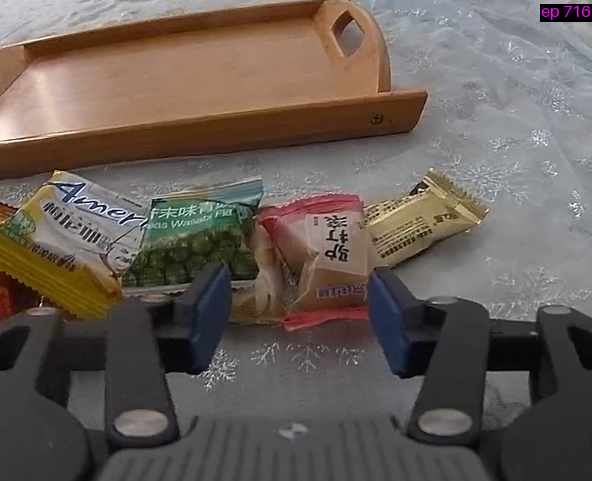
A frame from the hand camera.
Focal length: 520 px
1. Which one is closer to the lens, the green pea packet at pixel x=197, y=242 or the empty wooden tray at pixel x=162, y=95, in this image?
The green pea packet
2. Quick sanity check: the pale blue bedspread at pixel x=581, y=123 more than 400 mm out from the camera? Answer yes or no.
No
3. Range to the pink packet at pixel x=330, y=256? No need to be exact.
191 mm
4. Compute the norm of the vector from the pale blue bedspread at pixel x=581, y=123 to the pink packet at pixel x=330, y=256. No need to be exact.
209 mm
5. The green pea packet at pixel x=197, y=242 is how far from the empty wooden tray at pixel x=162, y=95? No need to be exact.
209 mm
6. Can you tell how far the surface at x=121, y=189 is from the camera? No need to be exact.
277 mm
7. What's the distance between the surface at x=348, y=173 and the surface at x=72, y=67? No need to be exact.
312 mm
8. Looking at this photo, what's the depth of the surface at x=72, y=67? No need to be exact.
436 mm
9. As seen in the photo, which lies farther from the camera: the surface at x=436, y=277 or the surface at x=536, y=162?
The surface at x=536, y=162
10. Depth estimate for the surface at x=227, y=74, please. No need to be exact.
386 mm
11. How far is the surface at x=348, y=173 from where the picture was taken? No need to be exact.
274 mm
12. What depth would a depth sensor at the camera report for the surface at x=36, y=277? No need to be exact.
183 mm
